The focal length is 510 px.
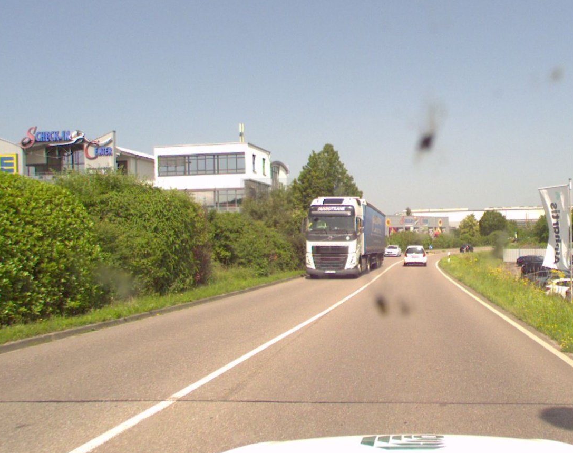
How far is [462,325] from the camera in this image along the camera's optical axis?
9194mm

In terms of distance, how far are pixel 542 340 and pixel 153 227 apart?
437 inches

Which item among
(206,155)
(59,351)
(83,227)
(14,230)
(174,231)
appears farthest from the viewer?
(206,155)

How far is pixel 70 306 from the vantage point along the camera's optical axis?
11608mm

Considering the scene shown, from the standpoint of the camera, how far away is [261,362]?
7000 mm

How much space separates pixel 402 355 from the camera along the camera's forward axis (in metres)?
6.88

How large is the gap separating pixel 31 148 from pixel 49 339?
214ft

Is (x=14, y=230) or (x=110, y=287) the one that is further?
(x=110, y=287)

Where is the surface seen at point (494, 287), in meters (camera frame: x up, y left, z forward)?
(-1.89, -6.56, 15.05)

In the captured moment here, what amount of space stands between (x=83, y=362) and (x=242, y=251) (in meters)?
15.1

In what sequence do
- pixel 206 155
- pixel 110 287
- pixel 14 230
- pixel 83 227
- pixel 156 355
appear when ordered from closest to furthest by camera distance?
pixel 156 355, pixel 14 230, pixel 83 227, pixel 110 287, pixel 206 155

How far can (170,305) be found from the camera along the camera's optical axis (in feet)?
45.6

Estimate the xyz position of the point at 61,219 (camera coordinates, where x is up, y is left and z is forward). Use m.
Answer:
(0.13, 4.45, 11.82)

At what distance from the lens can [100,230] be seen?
13.6 meters

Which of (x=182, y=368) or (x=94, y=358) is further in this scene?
(x=94, y=358)

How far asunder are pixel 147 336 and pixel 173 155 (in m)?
57.7

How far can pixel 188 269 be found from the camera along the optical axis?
1697cm

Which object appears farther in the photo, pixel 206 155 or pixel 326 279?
pixel 206 155

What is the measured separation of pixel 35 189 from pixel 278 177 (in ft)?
230

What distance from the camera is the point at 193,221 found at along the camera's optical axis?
17.3 metres

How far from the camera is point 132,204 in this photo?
50.9ft

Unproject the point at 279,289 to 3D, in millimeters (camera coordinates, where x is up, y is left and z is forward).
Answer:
(-2338, 111, 19530)

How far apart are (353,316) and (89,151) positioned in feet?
199
